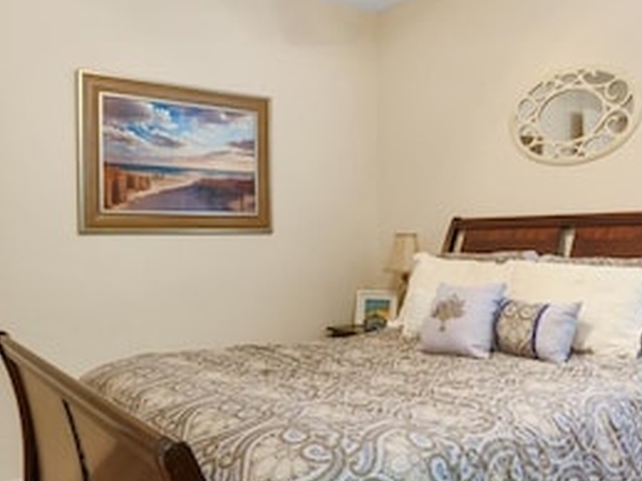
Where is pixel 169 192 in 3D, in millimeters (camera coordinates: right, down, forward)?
(-869, -277, 3840)

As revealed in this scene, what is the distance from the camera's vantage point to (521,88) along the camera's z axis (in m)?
3.70

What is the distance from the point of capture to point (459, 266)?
3231 millimetres

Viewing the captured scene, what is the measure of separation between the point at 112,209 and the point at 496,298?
7.07ft

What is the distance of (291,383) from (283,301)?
7.14ft

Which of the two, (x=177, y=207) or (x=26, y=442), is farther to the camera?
(x=177, y=207)

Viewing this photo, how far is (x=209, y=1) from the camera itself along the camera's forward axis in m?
3.97

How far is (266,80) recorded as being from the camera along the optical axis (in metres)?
4.21

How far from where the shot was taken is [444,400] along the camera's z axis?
6.08 ft

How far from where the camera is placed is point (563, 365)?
7.75 feet

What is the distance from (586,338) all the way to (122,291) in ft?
8.03

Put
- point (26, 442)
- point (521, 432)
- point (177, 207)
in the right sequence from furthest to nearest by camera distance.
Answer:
point (177, 207), point (26, 442), point (521, 432)

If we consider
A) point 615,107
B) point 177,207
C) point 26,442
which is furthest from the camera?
point 177,207

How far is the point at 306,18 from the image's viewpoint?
4.40 metres

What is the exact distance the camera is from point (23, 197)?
11.2 feet

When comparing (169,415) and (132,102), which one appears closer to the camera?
(169,415)

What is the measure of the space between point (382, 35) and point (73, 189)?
2471 mm

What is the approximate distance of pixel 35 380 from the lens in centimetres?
210

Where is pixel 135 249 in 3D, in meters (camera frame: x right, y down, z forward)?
(-1.04, 0.05, 3.73)

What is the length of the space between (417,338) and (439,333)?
0.35 m

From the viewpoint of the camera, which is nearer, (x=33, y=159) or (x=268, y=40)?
(x=33, y=159)

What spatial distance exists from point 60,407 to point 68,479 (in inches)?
12.1

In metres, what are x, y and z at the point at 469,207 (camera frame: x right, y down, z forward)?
(0.95, -0.21, 4.01)
